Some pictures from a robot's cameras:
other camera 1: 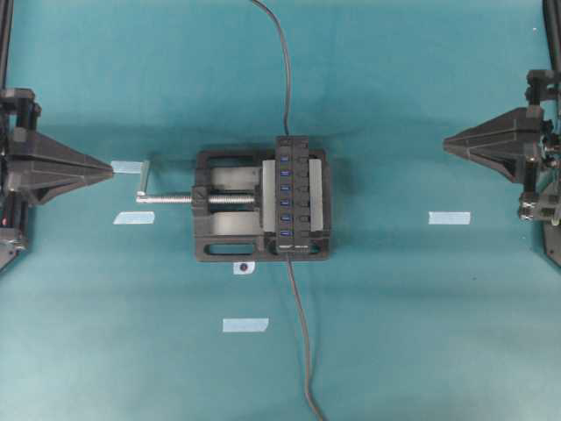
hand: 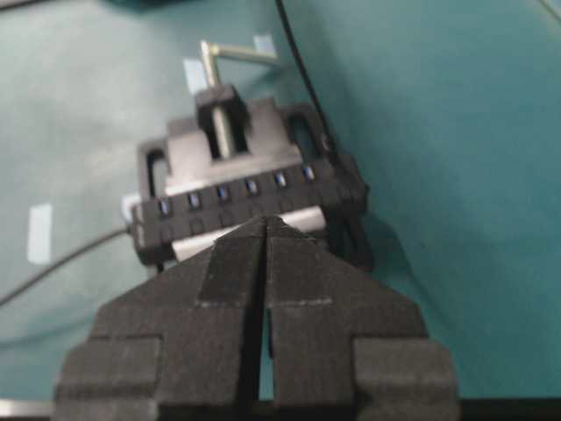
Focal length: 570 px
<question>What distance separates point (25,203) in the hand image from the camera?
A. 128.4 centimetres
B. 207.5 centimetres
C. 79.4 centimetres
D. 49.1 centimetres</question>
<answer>D</answer>
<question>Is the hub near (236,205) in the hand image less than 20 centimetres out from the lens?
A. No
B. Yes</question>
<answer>A</answer>
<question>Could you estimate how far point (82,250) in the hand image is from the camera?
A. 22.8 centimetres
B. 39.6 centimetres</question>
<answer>B</answer>
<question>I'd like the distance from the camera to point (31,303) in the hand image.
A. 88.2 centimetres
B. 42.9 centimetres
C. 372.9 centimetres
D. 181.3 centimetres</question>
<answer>B</answer>
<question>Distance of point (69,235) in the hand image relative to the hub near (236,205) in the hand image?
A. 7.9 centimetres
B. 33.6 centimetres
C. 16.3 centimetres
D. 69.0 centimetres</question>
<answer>C</answer>
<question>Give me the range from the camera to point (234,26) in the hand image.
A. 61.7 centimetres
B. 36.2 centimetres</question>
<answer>A</answer>
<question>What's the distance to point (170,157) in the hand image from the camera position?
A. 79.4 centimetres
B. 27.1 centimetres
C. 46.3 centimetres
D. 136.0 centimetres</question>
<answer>C</answer>
